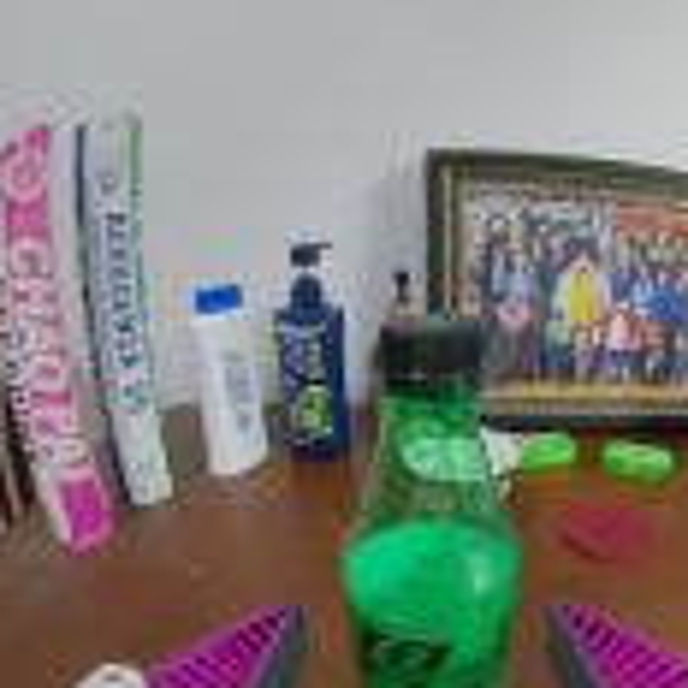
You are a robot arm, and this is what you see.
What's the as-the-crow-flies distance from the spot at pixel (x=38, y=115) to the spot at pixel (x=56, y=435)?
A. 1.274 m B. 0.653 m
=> B. 0.653 m
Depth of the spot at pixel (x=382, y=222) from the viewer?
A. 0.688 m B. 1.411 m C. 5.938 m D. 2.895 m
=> A. 0.688 m
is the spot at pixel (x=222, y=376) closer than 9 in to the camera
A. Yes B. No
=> B. No
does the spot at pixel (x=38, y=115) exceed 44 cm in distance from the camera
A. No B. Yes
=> B. Yes
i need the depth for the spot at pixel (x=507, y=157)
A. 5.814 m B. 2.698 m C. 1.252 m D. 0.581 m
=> D. 0.581 m
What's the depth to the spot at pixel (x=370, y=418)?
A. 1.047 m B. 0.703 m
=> B. 0.703 m
